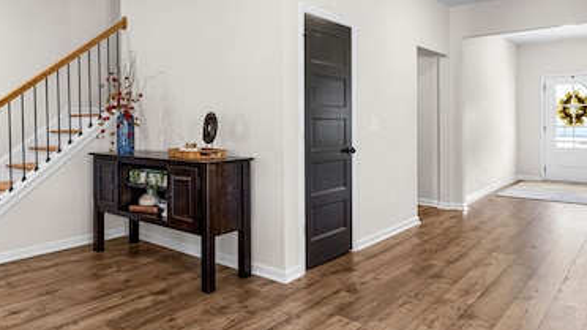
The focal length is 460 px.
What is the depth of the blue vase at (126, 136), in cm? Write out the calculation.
Endpoints: (125, 113), (125, 155)
Actual size ~ 36.6 cm
Size in pixels = 155 - 113 = 42 px
Distance = focal length * actual size / size in pixels = 460 * 36.6 / 42 = 400.9 cm
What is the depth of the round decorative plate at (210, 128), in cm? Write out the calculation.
Endpoints: (211, 111), (209, 145)
Actual size ~ 26.0 cm
Size in pixels = sqrt((211 - 209)**2 + (145 - 111)**2) = 34 px
Distance = focal length * actual size / size in pixels = 460 * 26.0 / 34 = 351.8 cm
